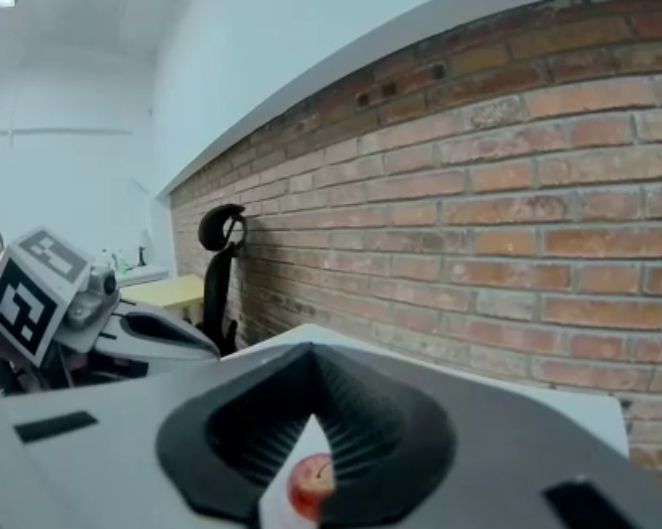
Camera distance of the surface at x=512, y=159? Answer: 33 centimeters
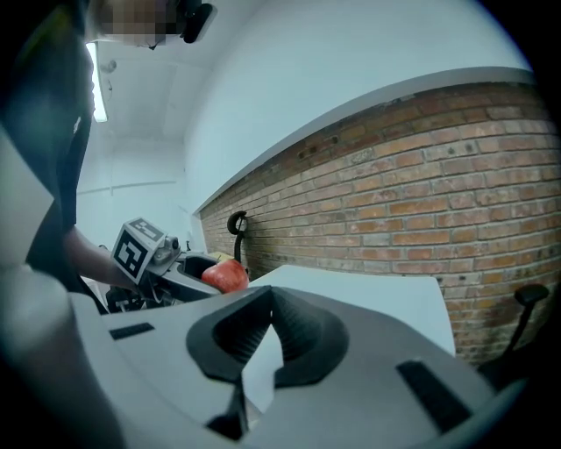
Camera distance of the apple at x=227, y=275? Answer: 19 centimeters
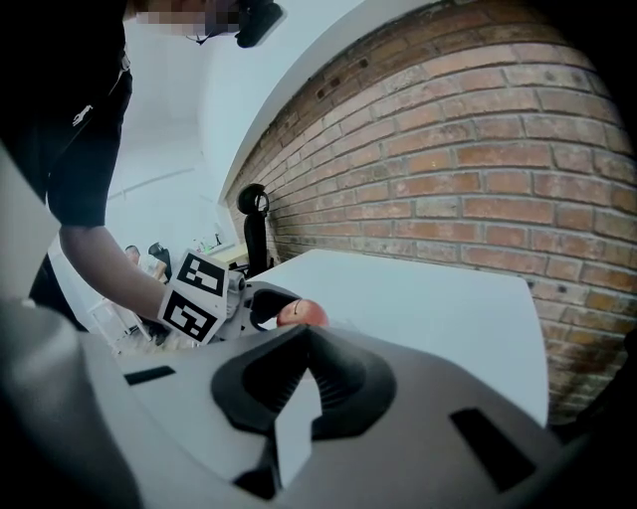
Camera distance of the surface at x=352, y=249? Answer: 57 centimeters
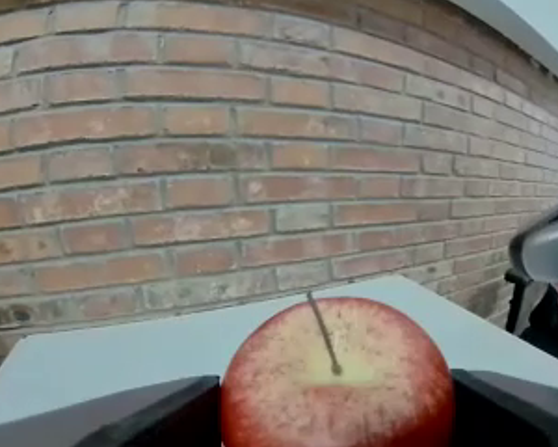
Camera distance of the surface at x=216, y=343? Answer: 40 centimeters
